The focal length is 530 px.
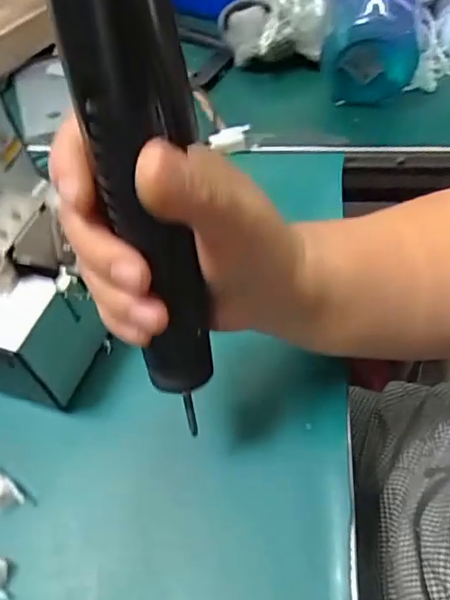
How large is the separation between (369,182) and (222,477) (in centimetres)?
35.7

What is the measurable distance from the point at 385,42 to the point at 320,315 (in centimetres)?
31.7

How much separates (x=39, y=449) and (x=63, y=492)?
0.03 meters

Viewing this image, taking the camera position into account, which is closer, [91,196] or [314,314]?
[91,196]

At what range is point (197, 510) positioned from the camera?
31.8cm

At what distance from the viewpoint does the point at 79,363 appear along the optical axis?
36.9cm

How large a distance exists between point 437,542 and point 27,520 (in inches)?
10.32

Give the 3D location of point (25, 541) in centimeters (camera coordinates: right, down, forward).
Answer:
(-11.9, 14.7, 31.4)

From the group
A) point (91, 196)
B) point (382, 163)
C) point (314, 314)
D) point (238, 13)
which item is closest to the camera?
point (91, 196)

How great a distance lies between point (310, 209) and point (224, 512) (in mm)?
326

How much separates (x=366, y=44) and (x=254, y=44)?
118 mm

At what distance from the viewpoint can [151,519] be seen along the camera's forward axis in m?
0.32

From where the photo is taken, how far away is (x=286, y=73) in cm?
57.7

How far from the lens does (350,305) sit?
282mm

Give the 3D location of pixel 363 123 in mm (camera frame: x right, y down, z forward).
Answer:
(135, -163, 525)

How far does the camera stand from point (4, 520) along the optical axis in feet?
1.06

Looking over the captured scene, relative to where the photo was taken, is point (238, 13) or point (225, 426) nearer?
point (225, 426)

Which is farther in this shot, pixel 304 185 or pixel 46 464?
pixel 304 185

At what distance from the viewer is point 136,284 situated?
222 millimetres

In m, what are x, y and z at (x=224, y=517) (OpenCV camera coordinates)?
(0.000, 0.136, 0.316)

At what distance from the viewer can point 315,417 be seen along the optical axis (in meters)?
0.34

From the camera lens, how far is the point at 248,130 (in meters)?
0.51

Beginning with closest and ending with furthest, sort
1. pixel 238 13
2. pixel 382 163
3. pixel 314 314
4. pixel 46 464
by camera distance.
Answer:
pixel 314 314
pixel 46 464
pixel 382 163
pixel 238 13
